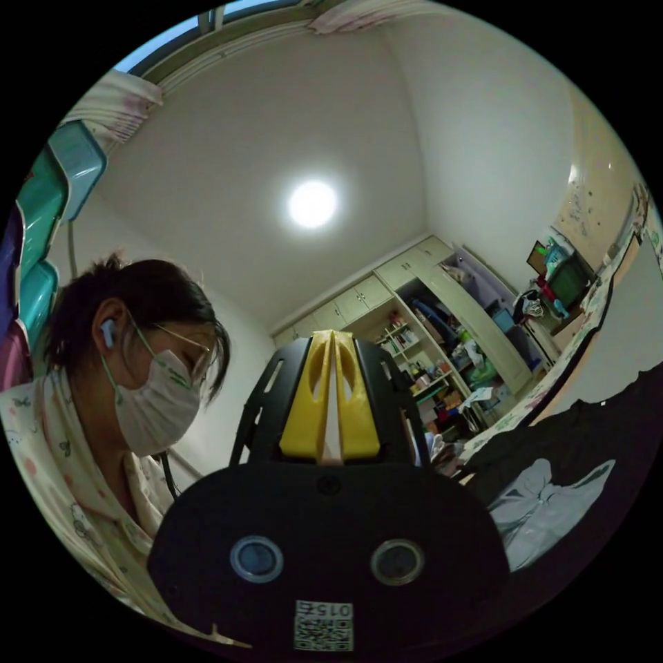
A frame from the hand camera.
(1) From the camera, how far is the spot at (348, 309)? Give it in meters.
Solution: about 3.28 metres
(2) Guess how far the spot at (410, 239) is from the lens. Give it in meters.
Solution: about 3.30 metres
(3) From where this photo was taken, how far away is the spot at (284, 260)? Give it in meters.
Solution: about 2.81 metres
